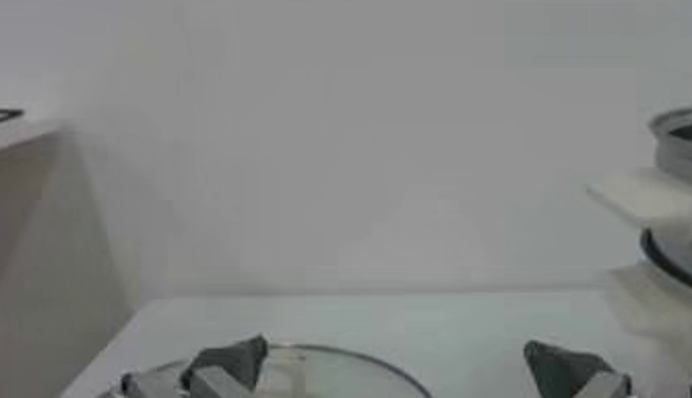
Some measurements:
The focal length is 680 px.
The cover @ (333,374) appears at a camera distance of 56.8 centimeters.
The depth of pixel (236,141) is 72.2 centimeters.
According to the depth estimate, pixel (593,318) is 64.0 centimeters from the camera.
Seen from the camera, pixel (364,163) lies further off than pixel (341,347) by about 9.8 centimeters.
